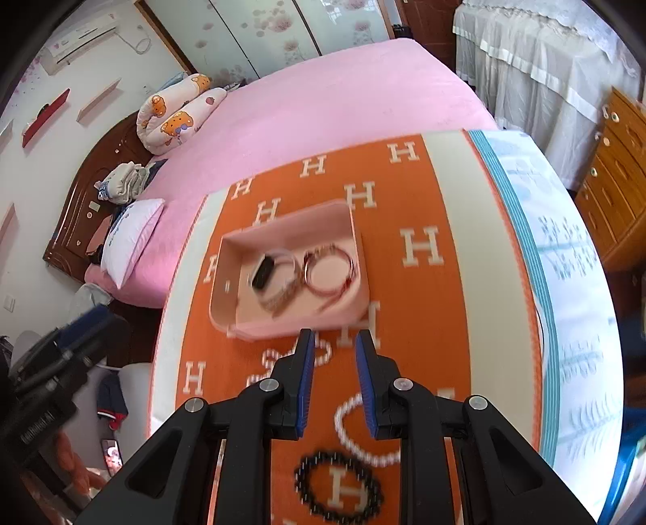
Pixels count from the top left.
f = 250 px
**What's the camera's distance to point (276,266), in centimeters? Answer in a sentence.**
From the lens, point (276,266) is about 30.7cm away.

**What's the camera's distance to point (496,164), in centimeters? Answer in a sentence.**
From the lens, point (496,164) is about 26.6cm away.

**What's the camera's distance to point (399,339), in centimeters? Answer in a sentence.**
From the lens, point (399,339) is about 22.2cm away.

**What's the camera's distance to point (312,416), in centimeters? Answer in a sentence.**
From the lens, point (312,416) is about 21.4cm away.

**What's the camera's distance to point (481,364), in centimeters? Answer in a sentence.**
From the lens, point (481,364) is about 18.4cm away.

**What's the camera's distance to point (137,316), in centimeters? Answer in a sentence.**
From the lens, point (137,316) is about 104.0cm away.

